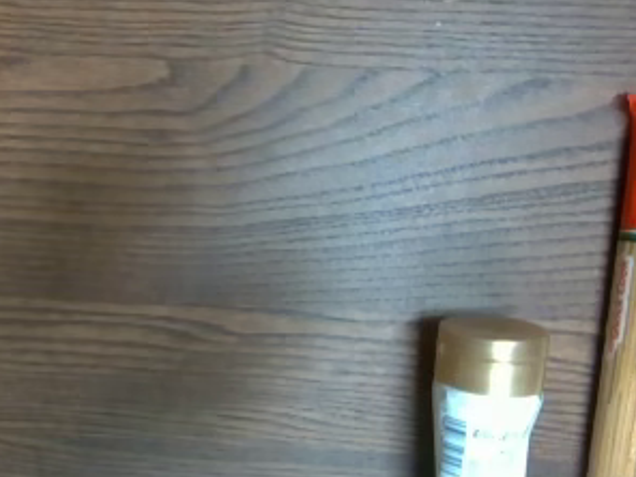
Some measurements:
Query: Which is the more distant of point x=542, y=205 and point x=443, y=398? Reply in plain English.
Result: That's point x=542, y=205.
